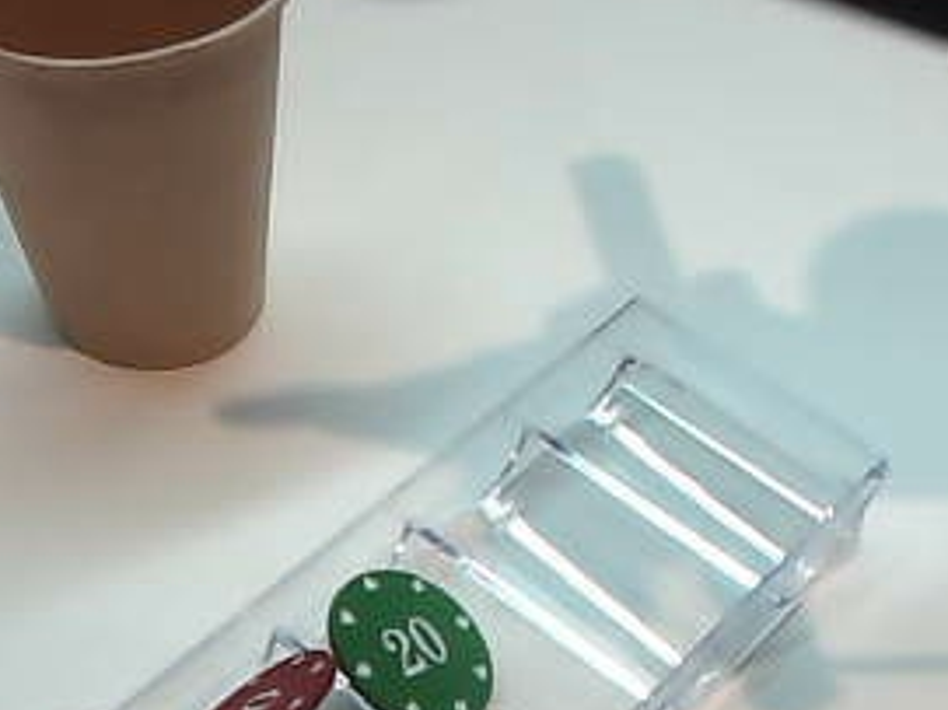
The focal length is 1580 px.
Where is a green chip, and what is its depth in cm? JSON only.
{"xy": [404, 638], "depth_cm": 32.6}
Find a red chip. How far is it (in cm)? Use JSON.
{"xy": [264, 708], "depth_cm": 30.7}
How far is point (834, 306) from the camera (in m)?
0.425
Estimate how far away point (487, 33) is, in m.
0.480
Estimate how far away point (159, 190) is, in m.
0.336
